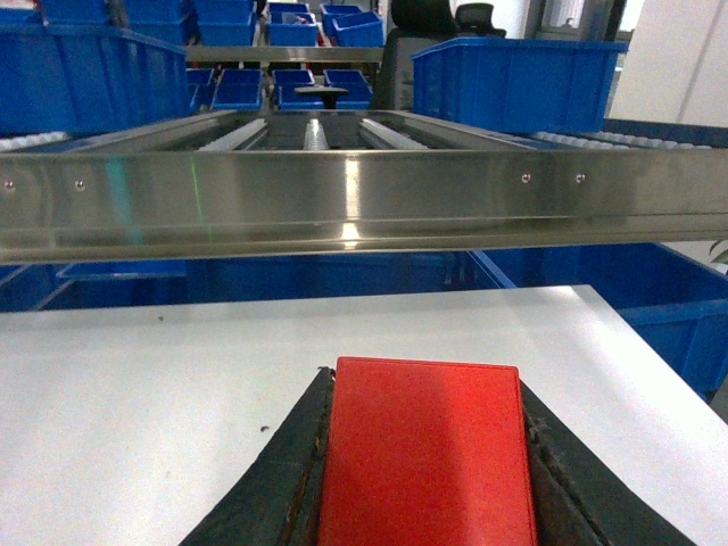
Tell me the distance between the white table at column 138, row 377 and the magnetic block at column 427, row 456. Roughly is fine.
41 centimetres

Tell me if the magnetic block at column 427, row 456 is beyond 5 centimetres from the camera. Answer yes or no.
yes

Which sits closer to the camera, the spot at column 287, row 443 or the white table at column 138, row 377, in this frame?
the spot at column 287, row 443

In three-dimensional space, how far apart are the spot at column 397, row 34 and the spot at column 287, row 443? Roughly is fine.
182 centimetres

